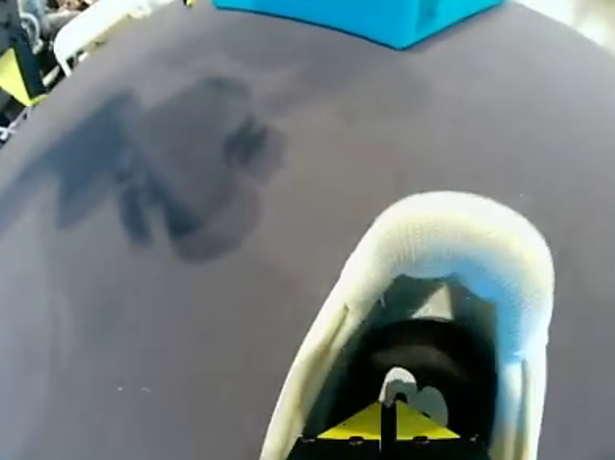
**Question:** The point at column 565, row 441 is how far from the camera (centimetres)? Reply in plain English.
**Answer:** Measured from the camera, the point at column 565, row 441 is 11.0 centimetres away.

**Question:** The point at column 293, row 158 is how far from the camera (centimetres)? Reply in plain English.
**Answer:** Measured from the camera, the point at column 293, row 158 is 23.3 centimetres away.

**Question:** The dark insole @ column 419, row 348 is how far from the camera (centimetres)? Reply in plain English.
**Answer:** Measured from the camera, the dark insole @ column 419, row 348 is 10.7 centimetres away.

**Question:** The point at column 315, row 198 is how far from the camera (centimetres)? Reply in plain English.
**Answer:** Measured from the camera, the point at column 315, row 198 is 21.2 centimetres away.

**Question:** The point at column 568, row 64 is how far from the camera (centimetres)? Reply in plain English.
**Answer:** Measured from the camera, the point at column 568, row 64 is 27.5 centimetres away.

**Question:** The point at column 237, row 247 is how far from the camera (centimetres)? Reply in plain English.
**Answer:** Measured from the camera, the point at column 237, row 247 is 20.4 centimetres away.

